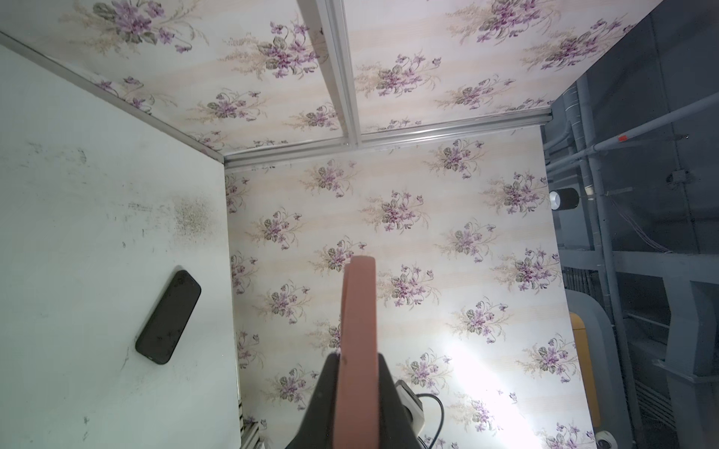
is the black phone located at x=155, y=343 over 1 inch wide
Reply YES or NO.
Answer: YES
